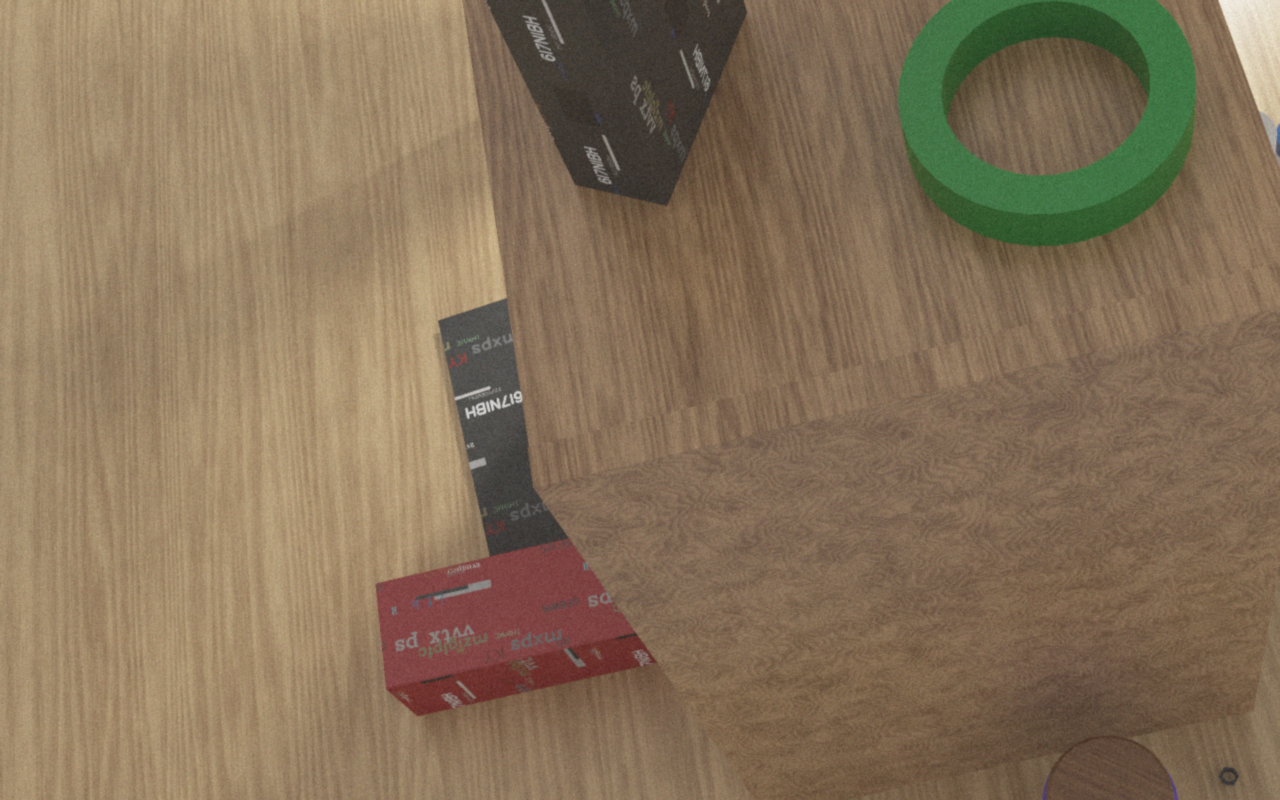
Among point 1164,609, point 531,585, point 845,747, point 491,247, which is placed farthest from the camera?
point 491,247

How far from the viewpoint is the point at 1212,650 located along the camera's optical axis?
106.8 centimetres

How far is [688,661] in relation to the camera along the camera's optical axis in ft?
3.122

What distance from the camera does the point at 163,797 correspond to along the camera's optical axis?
131.5 centimetres

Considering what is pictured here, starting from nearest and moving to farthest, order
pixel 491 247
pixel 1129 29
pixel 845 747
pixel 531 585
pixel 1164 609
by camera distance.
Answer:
pixel 1129 29 → pixel 1164 609 → pixel 845 747 → pixel 531 585 → pixel 491 247

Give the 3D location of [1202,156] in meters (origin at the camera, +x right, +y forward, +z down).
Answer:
(0.208, 0.750, -0.090)

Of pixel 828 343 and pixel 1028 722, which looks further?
pixel 1028 722

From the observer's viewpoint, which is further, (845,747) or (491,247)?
(491,247)

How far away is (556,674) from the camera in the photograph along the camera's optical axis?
4.161 ft

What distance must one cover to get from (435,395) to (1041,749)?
0.478 meters

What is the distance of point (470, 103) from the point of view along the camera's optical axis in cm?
149.2

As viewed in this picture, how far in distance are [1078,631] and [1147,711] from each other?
174 mm

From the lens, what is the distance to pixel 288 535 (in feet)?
4.511

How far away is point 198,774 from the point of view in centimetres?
131.6

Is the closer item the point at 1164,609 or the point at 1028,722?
the point at 1164,609

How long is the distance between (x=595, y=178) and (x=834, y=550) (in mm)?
192

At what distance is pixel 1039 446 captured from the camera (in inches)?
31.26

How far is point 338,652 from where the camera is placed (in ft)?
4.364

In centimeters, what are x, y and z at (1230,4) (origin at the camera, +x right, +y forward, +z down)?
(40.4, 138.5, -27.1)

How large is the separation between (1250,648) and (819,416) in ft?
1.450

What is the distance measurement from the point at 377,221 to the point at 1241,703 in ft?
2.250

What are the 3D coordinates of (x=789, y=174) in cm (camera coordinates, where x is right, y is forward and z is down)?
(5.8, 78.6, -8.8)

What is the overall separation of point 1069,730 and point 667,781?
24.9 cm
